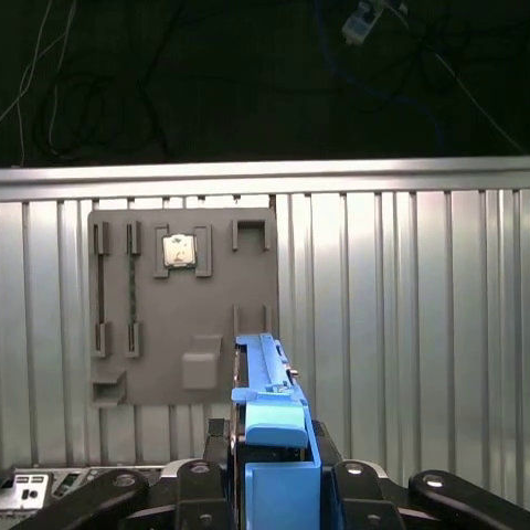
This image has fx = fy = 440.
Query: Would moving the disk leftward in the camera view bring it horizontally closer to the chip at (177, 252)?
A: no
B: yes
Result: B
Query: If a sheet were pulled sideways across the picture so it covered the chip at (177, 252) before the disk, which side would it come from, right or left?
A: left
B: right
Result: A
